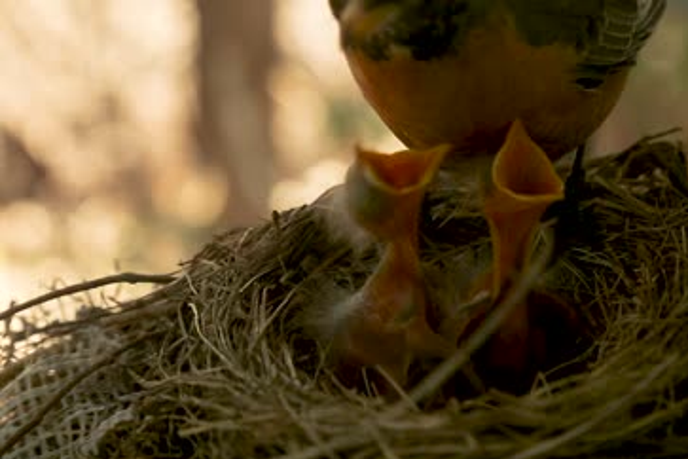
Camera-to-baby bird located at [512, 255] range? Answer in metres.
0.518
